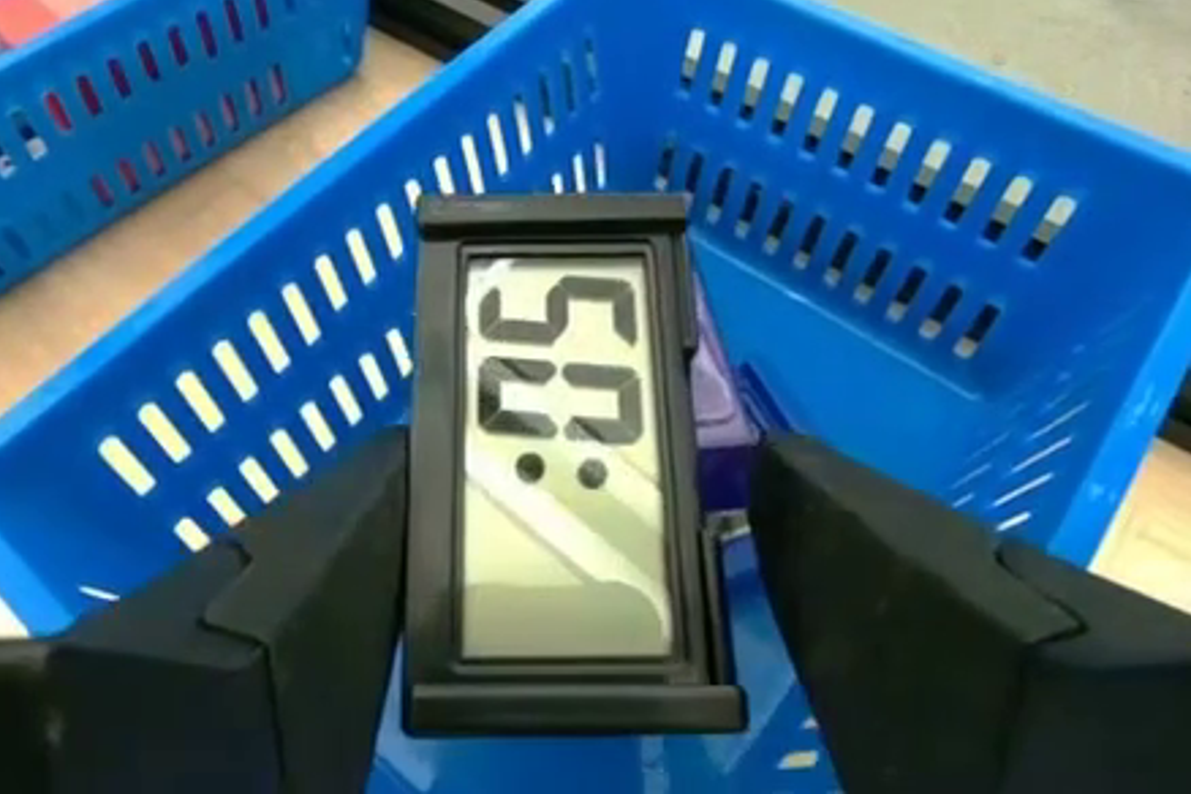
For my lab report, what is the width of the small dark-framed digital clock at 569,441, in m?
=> Approximately 0.030 metres.
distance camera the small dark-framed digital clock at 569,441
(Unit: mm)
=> I'd estimate 95 millimetres.
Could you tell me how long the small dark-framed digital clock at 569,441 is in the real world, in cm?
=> Roughly 5.7 centimetres.
